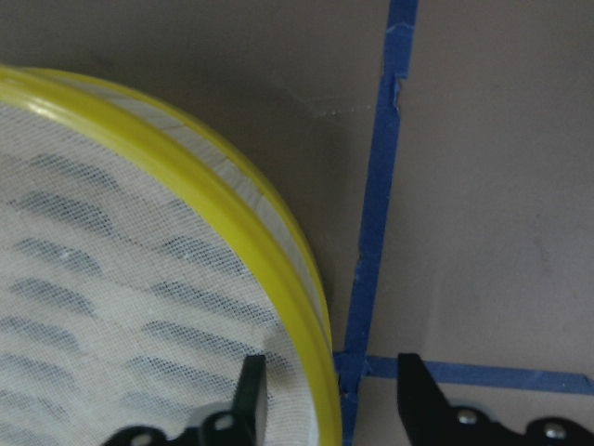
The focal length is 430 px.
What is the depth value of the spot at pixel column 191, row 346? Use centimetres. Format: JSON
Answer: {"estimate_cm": 15.6}
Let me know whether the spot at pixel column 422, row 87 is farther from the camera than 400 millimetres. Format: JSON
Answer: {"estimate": false}
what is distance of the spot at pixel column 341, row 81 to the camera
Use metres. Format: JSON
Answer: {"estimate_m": 0.159}
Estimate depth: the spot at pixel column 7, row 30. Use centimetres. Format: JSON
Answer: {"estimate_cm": 15.6}
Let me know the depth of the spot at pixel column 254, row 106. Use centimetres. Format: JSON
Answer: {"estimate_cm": 16.1}
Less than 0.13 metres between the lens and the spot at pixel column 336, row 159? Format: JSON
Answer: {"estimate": false}
